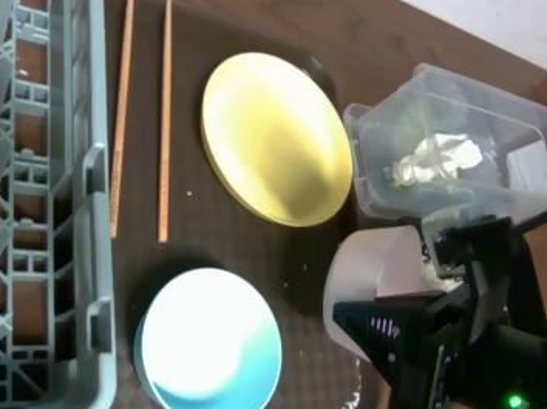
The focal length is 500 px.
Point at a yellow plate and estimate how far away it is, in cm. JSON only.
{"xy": [277, 144], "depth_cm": 51.0}
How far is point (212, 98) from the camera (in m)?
0.472
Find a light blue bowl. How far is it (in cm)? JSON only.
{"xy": [207, 338], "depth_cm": 41.7}
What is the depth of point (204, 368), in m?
0.410
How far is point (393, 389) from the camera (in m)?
0.318
